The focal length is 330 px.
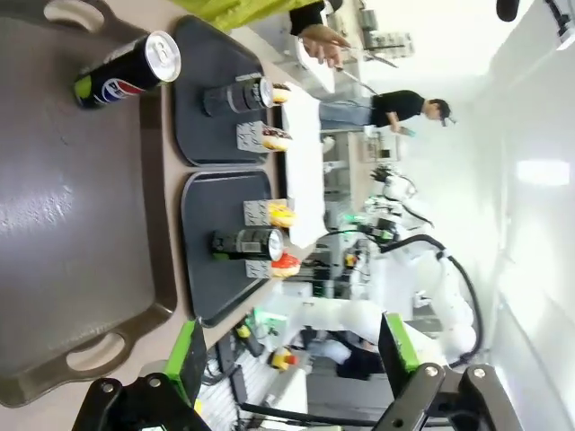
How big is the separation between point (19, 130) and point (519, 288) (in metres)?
3.876

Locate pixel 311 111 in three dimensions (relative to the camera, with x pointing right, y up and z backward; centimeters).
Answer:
(7.7, 34.3, -99.8)

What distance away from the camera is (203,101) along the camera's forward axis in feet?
1.710

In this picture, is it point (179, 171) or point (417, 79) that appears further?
point (417, 79)

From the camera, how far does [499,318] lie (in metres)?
3.301

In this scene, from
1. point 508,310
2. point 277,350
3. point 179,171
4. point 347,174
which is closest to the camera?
point 179,171

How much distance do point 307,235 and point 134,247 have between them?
63.6 cm

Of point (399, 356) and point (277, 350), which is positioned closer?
point (399, 356)

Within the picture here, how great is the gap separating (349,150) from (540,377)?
107.99 inches

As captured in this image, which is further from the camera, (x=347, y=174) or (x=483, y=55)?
(x=483, y=55)

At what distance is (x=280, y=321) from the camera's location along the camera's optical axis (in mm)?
1074

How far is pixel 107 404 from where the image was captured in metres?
0.087

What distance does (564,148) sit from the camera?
6.276 ft

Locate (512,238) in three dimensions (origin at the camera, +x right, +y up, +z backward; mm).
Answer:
(2558, -214, -3080)

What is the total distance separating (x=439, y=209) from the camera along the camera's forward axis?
4.432 m

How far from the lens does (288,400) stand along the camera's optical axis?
118.2 centimetres

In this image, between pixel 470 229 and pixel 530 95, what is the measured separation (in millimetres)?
2316

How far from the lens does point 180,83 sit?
18.08 inches

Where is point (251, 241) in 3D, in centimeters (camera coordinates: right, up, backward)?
(-5.6, -3.5, -50.3)

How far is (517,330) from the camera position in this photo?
2.722 metres

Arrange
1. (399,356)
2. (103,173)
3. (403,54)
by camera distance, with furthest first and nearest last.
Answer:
(403,54) → (103,173) → (399,356)

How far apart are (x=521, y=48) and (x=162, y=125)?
3.662m

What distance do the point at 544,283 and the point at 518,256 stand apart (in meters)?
0.671
